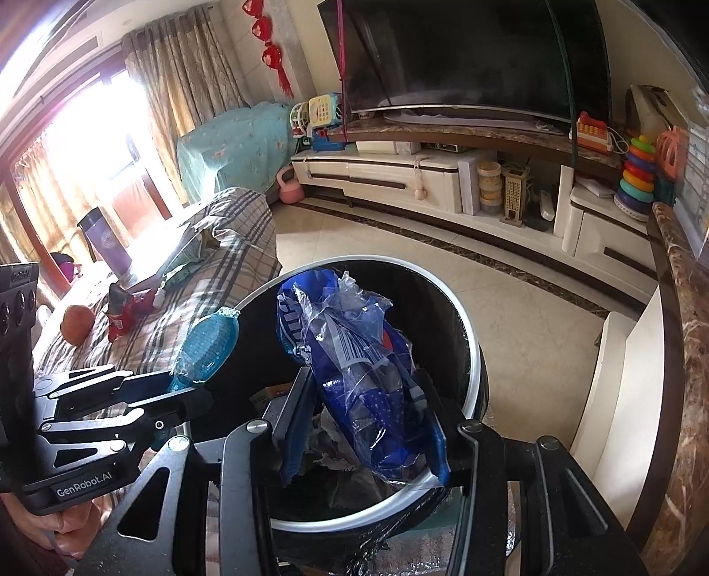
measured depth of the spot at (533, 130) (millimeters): 624
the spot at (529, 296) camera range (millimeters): 751
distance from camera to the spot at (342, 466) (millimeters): 174
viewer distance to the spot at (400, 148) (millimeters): 1005
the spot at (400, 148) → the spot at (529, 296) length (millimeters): 772
